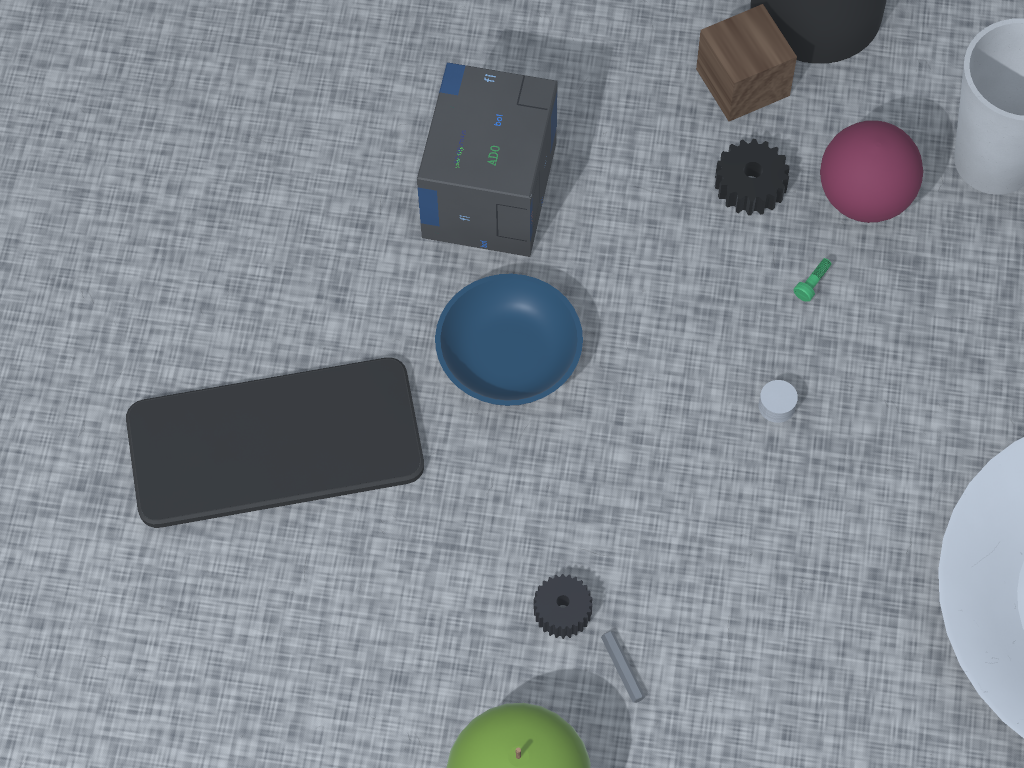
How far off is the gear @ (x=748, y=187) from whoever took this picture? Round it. 1.3 meters
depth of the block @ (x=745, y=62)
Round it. 1.3 meters
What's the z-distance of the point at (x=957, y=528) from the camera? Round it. 1.2 meters
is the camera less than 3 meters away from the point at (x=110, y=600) yes
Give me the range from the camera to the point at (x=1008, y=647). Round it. 1.2 meters
